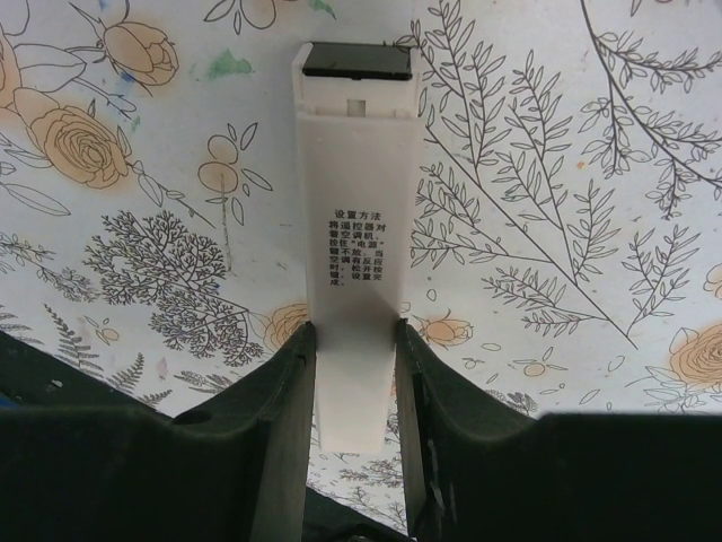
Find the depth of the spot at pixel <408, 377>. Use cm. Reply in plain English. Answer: About 9.7 centimeters.
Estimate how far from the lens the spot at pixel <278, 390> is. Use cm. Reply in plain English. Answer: It's 8.9 centimeters away.
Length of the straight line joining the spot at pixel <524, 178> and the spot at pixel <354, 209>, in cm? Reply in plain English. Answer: My estimate is 5.7 centimeters.
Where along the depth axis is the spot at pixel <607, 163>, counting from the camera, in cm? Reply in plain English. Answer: Depth: 13.0 centimeters.
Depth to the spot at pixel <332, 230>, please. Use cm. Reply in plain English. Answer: I'd say 11.9 centimeters.
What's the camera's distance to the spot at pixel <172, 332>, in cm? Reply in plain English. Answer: Maybe 19.1 centimeters.
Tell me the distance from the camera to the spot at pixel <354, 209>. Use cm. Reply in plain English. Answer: The depth is 11.4 centimeters.
